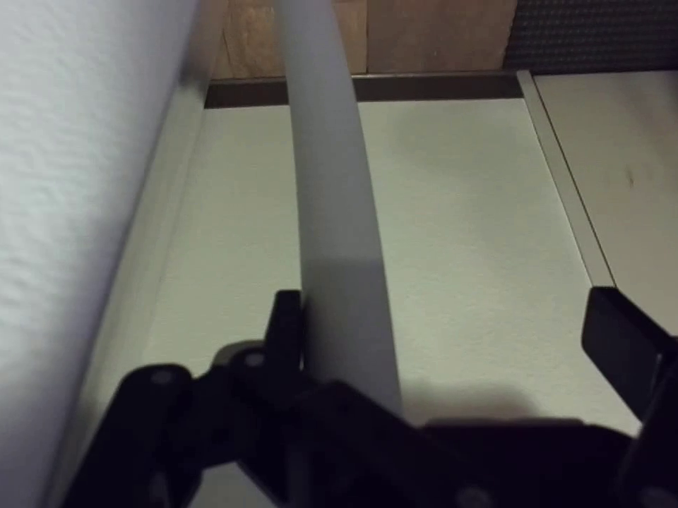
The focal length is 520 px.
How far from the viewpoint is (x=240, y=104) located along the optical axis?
1262mm

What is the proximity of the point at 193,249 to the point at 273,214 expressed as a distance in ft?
0.567

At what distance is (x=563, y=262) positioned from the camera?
38.81 inches

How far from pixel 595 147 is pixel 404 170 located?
0.449 m

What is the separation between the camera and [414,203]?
1076 mm

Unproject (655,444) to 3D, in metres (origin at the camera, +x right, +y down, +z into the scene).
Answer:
(0.050, 0.030, 0.080)

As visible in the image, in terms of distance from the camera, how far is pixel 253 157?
1155mm

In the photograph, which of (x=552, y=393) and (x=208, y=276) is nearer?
(x=552, y=393)

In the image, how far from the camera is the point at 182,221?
1.038 meters

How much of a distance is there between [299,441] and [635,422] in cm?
88.1

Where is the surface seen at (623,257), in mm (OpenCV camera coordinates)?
(551, 7, 990)

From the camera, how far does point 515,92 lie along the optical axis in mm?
1291

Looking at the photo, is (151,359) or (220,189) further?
(220,189)

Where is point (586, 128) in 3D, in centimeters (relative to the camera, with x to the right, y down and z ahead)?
(58.4, -29.8, 121.2)

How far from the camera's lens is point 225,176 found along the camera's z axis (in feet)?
3.663

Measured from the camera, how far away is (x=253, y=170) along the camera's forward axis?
113.0cm

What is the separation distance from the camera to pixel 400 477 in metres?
0.074

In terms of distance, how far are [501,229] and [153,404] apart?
3.297 feet

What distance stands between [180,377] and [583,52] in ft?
4.756

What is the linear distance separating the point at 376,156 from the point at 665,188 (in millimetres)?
624

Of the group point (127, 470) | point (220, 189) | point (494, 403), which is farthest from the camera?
point (220, 189)

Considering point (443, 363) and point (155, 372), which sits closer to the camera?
point (155, 372)

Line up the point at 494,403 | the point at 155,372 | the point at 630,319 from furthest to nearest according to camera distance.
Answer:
the point at 494,403 > the point at 630,319 > the point at 155,372
